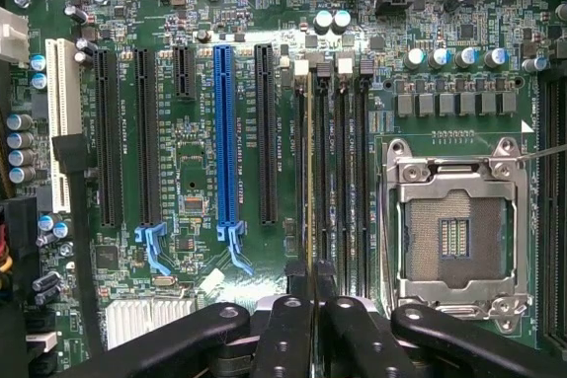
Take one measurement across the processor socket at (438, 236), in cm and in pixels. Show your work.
Actual size ≈ 7.6 cm
Edges: (381, 237), (526, 235)
Size in the image = √((526 − 381)² + (237 − 235)²) = 145 px
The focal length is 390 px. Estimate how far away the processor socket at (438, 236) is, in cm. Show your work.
Distance from the camera = focal length × actual size ÷ size in the image = 390 × 7.6 ÷ 145 = 20.4 cm
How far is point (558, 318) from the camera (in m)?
0.202
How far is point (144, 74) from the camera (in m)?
0.195
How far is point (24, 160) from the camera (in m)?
0.198
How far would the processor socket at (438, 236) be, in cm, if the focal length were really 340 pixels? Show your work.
Distance from the camera = focal length × actual size ÷ size in the image = 340 × 7.6 ÷ 145 = 17.8 cm
